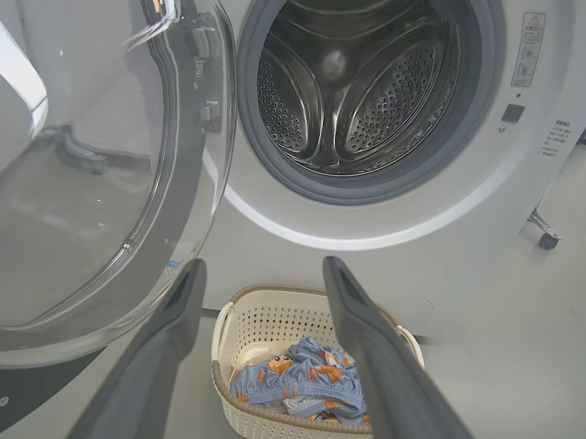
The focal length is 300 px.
The spot at pixel [433, 264] and the spot at pixel [580, 62]: which one is nearer to the camera?

the spot at pixel [580, 62]

How far would I have to move to get from the spot at pixel [308, 341] to the spot at pixel [580, 62] in a straight line?

45.9 centimetres

Where along the depth axis is the spot at pixel [331, 388], counting from the camera?

39.8 centimetres

Which of the spot at pixel [221, 347] and the spot at pixel [308, 341] is the camera farther from?

the spot at pixel [308, 341]

Guess how far the spot at pixel [557, 84] is from the lens.

33.5 centimetres

Looking at this photo, what's the depth of the spot at pixel [467, 234]?

42.7 centimetres

